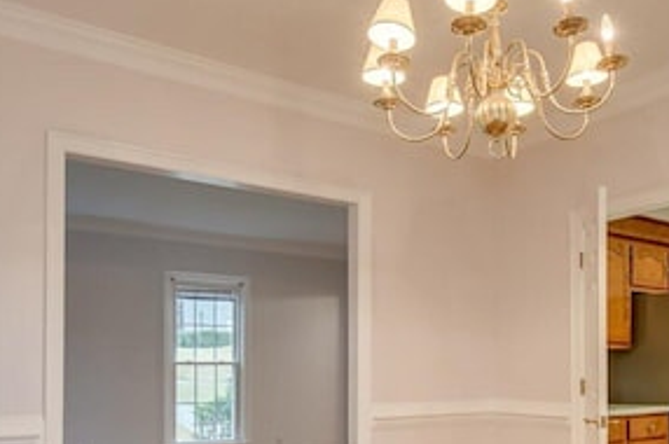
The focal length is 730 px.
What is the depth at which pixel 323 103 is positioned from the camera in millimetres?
4184

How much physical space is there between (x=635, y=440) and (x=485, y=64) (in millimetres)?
3238

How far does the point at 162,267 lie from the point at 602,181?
5.17m

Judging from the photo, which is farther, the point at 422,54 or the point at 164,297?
the point at 164,297

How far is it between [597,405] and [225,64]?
98.4 inches

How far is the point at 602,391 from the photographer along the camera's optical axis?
11.0ft

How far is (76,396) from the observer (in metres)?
7.31

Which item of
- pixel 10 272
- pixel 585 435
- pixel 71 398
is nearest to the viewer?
pixel 10 272

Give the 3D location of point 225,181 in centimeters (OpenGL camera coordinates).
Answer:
(-53, 19, -389)

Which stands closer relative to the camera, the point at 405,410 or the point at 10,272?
the point at 10,272

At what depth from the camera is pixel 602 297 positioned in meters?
3.42

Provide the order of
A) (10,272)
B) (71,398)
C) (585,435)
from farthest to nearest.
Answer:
(71,398)
(585,435)
(10,272)

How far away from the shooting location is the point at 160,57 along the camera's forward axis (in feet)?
12.2

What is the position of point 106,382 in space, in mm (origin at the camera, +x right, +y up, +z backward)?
(-2233, -1622, -7469)

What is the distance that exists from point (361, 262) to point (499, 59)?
2.24 metres

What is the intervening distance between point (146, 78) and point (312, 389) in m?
5.61

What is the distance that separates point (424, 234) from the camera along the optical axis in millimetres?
4459

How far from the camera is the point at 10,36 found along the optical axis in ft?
11.3

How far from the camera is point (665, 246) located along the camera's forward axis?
5.04 meters

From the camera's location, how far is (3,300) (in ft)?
10.6

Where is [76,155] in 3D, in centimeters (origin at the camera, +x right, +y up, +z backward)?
(-113, 27, -352)

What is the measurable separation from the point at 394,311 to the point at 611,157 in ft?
4.95

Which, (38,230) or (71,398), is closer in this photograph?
(38,230)
